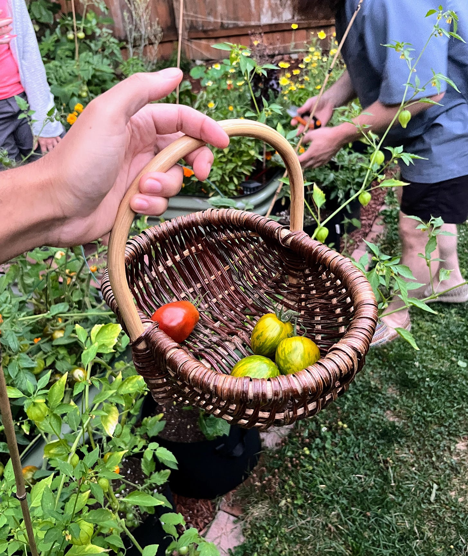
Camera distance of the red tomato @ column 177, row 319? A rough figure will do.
About 69 centimeters.
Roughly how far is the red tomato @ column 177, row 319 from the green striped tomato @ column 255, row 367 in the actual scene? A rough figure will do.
About 12 centimeters.
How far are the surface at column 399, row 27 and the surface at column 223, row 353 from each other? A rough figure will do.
About 56 centimeters.
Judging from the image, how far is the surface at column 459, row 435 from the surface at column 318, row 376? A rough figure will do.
About 61 centimeters.
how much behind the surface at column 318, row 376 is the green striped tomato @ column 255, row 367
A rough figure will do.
About 8 centimeters.
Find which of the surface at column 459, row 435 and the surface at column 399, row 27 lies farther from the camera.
The surface at column 459, row 435.
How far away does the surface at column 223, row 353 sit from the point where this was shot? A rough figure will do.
About 72 centimeters.
